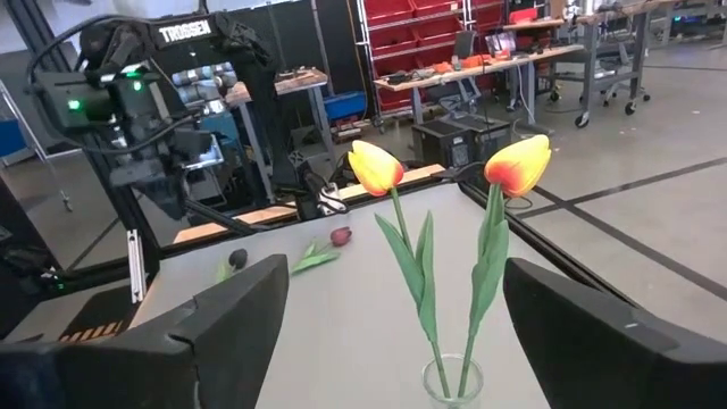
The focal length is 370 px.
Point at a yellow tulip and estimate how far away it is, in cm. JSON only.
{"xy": [516, 165], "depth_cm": 22.9}
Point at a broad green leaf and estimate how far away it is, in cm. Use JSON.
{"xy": [404, 259], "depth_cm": 28.6}
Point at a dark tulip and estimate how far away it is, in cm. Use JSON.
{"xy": [342, 233], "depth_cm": 75.8}
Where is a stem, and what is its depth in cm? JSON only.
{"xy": [435, 347], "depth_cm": 29.5}
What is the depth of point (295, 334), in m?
0.551
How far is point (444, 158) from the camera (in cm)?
241.6
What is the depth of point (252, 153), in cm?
278.3
